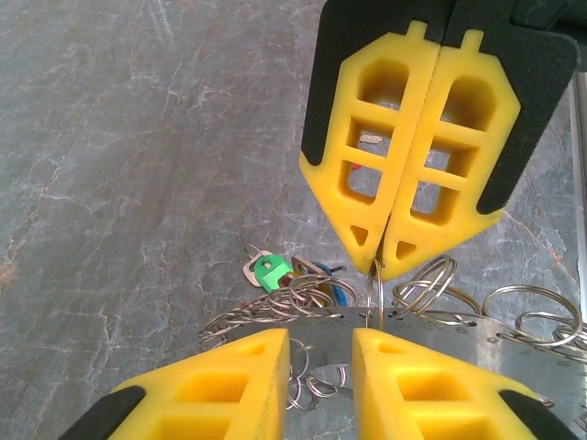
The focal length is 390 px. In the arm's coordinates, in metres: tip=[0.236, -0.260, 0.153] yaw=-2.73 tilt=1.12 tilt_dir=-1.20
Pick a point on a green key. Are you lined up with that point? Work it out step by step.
Green key: at (272, 267)
Spot straight below the gripper: (301, 434)
Error right in the picture ≈ -0.022 m
Error up in the picture ≈ 0.095 m
Picture right, in the arm's axes = (cos(yaw), sin(yaw)) = (cos(-2.73), sin(-2.73)) = (-0.916, -0.400)
Picture up, in the arm's axes = (-sin(yaw), cos(yaw)) = (0.400, -0.916)
Move = error right × picture right + error up × picture up = -0.022 × (-0.916, -0.400) + 0.095 × (0.400, -0.916) = (0.058, -0.078) m
Target = tip + move = (0.236, -0.260) + (0.058, -0.078) = (0.294, -0.338) m
Length of the move = √(0.058² + (-0.078)²) = 0.097 m
Lined up (within 0.02 m)? 0.097 ≥ 0.02, so no
